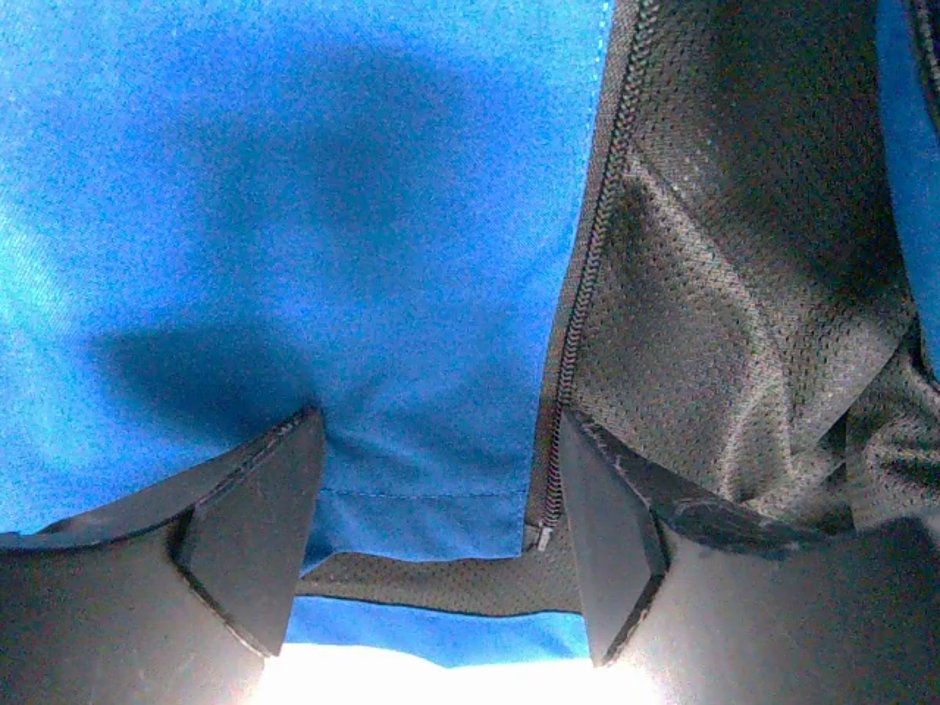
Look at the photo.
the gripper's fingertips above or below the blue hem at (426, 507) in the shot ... Above.
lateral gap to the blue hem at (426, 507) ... 3 mm left.
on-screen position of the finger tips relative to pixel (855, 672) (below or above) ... Above.
